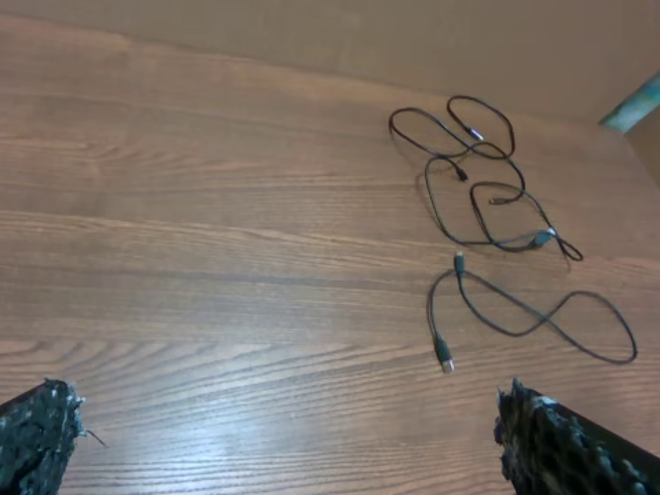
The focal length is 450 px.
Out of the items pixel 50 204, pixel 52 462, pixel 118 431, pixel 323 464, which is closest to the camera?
pixel 52 462

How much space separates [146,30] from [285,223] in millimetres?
420

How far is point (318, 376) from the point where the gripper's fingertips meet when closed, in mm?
450

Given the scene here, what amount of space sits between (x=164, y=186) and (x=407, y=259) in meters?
0.363

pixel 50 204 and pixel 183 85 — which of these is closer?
pixel 50 204

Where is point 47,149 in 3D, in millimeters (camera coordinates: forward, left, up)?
(559, 373, 130)

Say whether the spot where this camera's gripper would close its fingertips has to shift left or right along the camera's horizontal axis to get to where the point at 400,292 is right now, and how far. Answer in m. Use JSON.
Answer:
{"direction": "right", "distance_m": 0.107}

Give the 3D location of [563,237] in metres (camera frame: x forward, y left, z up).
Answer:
(0.825, -0.412, 0.018)

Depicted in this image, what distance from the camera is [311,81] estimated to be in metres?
0.821

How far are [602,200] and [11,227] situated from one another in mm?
1019

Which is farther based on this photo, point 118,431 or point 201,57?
point 201,57

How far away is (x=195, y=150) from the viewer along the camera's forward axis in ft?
2.114

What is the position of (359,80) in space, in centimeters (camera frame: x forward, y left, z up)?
(87.3, -5.6, 32.4)

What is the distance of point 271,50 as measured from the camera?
0.795 m

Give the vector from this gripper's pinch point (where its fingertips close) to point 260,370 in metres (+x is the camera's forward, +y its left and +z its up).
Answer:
(0.414, 0.072, -0.107)

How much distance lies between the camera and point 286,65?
822 millimetres

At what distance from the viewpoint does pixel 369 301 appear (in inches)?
24.02

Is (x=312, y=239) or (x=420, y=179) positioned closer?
(x=312, y=239)

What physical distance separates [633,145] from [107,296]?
1.176 metres

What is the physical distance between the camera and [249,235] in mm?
598

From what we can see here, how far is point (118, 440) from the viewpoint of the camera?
0.421 meters

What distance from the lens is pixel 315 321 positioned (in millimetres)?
567

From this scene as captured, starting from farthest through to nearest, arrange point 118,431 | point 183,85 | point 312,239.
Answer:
point 183,85
point 312,239
point 118,431

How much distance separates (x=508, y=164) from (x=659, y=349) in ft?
1.303

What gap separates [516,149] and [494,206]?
195 millimetres

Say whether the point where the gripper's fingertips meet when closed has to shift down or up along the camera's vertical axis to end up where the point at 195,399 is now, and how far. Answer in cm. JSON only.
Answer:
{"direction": "down", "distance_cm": 12.9}

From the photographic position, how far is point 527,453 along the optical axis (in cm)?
9.1
